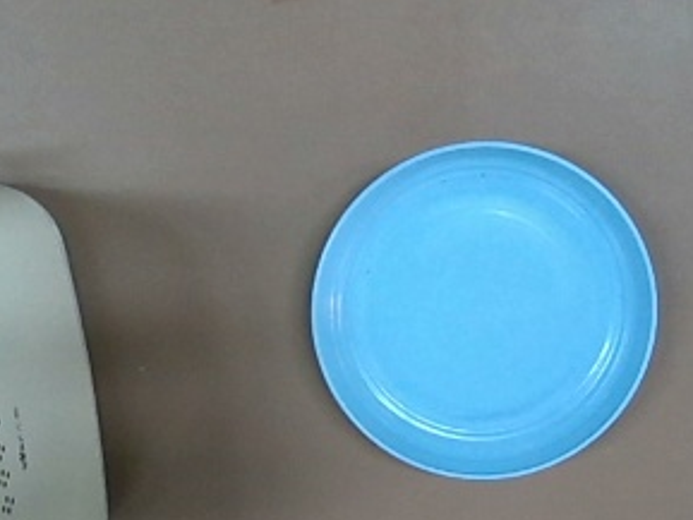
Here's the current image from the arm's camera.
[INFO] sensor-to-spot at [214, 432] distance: 0.58 meters.
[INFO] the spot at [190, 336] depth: 0.57 meters.
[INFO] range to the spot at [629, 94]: 0.53 meters.
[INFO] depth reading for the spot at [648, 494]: 0.56 meters.
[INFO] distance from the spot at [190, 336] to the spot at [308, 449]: 0.10 meters.
